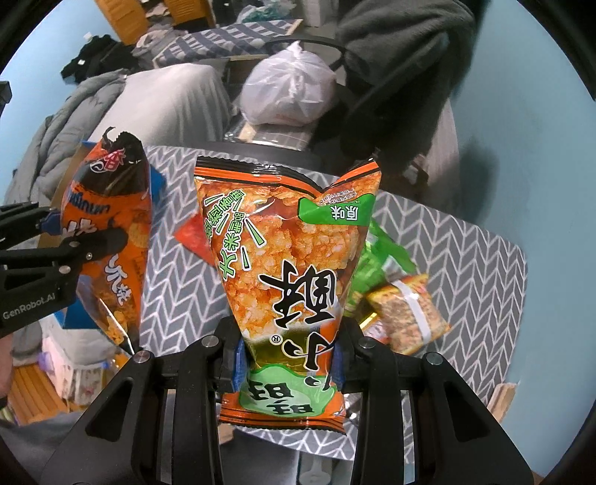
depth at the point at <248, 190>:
8.7 centimeters.
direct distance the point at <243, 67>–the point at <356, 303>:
159.1 centimeters.
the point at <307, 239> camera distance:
7.9 centimeters.
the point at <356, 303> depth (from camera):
23.1 centimeters.
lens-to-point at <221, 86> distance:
104.8 centimeters.
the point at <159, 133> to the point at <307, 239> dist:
102.9 centimeters.
